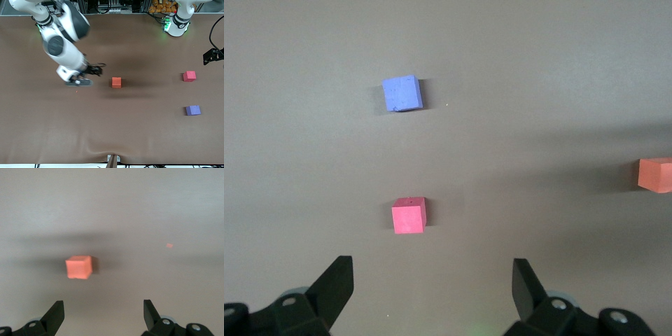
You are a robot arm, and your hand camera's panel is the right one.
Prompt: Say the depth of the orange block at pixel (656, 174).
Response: Looking through the camera, the orange block at pixel (656, 174) is about 53.1 centimeters away.

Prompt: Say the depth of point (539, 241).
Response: Looking through the camera, point (539, 241) is about 61.9 centimeters away.

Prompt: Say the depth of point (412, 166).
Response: Looking through the camera, point (412, 166) is about 59.2 centimeters away.

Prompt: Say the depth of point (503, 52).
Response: Looking through the camera, point (503, 52) is about 53.9 centimeters away.

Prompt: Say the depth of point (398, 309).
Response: Looking through the camera, point (398, 309) is about 66.9 centimeters away.

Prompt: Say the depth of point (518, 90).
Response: Looking through the camera, point (518, 90) is about 55.3 centimeters away.

